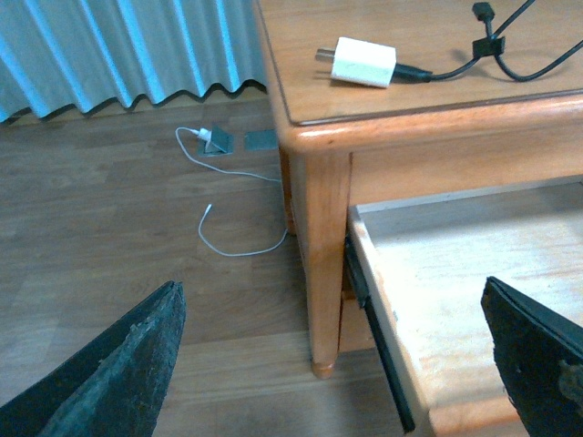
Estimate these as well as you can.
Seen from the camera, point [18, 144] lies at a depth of 1266 millimeters.
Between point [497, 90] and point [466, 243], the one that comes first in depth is point [497, 90].
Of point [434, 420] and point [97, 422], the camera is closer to point [97, 422].
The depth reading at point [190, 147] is 1176 millimeters.
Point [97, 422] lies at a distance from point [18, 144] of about 1546 millimeters.
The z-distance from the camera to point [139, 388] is 79 millimeters.
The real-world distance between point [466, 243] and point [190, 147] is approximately 959 millimeters.
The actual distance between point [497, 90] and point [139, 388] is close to 302 millimeters.
